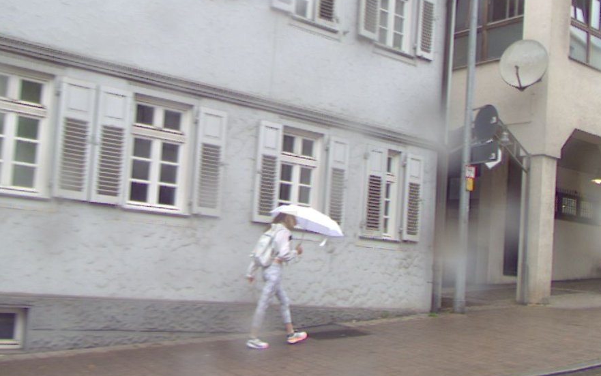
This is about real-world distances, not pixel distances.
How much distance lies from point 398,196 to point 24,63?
6387 mm

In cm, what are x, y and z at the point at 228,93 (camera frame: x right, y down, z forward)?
(-99, -123, 912)

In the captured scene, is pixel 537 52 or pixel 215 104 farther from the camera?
pixel 537 52

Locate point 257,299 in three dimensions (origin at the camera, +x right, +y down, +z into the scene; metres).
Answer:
(-0.54, 1.32, 8.21)

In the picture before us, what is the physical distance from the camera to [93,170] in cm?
780

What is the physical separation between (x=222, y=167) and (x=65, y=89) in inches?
95.2

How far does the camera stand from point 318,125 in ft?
33.7

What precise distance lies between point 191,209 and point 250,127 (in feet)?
4.77

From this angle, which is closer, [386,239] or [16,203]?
[16,203]

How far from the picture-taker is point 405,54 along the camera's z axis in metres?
11.5

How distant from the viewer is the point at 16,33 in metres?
7.20

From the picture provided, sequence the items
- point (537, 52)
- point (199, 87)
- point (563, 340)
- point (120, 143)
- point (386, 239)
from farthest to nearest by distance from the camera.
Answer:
point (537, 52), point (386, 239), point (563, 340), point (199, 87), point (120, 143)

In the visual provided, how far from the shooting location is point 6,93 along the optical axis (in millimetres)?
7287

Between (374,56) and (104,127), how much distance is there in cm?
484

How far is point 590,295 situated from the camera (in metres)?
15.1

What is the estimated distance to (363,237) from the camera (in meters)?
10.9

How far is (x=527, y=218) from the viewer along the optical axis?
1422cm

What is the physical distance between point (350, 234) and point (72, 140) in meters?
4.74

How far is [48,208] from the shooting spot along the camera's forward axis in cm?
744

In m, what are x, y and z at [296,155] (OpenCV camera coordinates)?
(-0.09, -0.45, 10.06)

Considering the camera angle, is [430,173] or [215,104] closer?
[215,104]

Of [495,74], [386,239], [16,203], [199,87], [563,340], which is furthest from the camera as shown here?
[495,74]

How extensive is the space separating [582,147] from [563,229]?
339 centimetres
